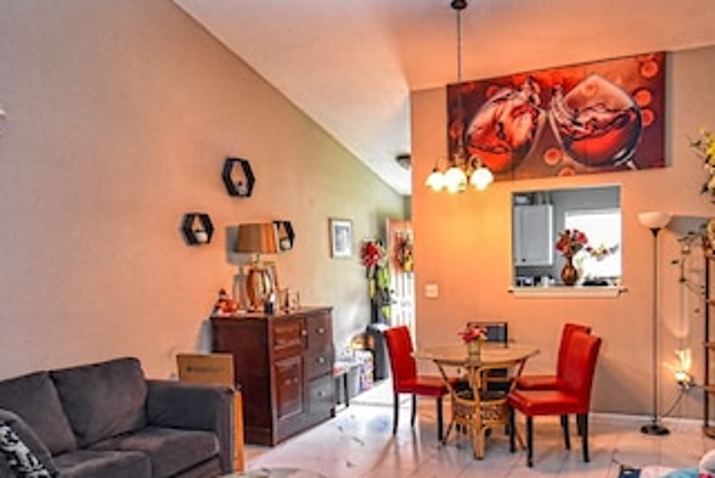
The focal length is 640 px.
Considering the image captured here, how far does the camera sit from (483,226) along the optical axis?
5.80 metres

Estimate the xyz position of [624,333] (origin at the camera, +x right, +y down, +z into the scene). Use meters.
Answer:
(2.22, 0.81, 5.27)

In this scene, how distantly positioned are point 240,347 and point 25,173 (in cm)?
200

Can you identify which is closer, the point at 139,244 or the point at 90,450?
the point at 90,450

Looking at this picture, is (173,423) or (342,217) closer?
(173,423)

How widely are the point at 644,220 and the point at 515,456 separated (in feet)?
6.90

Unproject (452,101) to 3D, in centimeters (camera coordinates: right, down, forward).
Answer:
(85, -120, 593)

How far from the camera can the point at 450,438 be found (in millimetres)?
4845

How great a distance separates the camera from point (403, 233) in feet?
29.5

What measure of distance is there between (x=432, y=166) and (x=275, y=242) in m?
1.61

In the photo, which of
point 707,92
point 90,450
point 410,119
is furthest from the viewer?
point 410,119

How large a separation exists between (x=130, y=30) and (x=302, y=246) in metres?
2.55

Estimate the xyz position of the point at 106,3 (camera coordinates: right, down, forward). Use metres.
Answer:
(-1.64, -1.51, 4.44)

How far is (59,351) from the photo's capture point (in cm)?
389

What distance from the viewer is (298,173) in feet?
21.2

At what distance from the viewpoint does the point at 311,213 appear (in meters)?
6.65

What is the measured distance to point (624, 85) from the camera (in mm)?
5303

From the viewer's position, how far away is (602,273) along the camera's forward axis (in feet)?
21.9

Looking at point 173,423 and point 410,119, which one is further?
point 410,119

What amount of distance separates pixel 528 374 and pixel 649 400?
0.99 meters

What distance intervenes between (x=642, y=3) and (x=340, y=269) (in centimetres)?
388

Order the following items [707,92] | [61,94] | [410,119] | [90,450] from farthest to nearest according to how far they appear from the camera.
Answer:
[410,119] > [707,92] > [61,94] > [90,450]

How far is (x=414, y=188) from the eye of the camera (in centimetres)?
606
